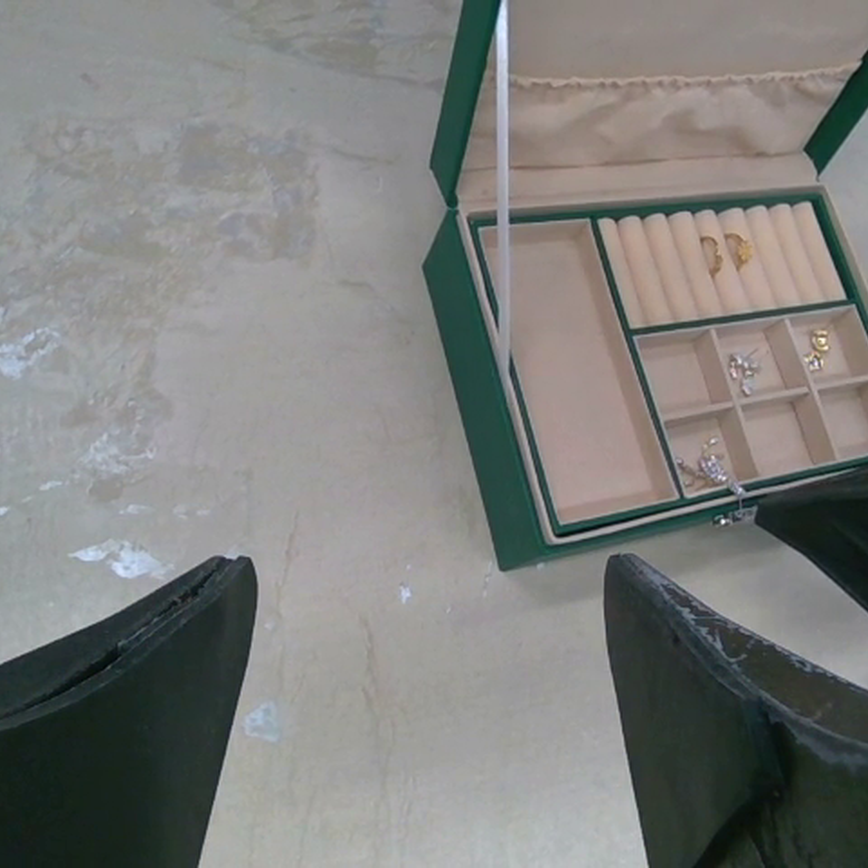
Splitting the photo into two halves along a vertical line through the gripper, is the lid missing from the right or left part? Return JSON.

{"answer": "left"}

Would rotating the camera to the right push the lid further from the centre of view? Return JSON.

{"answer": "no"}

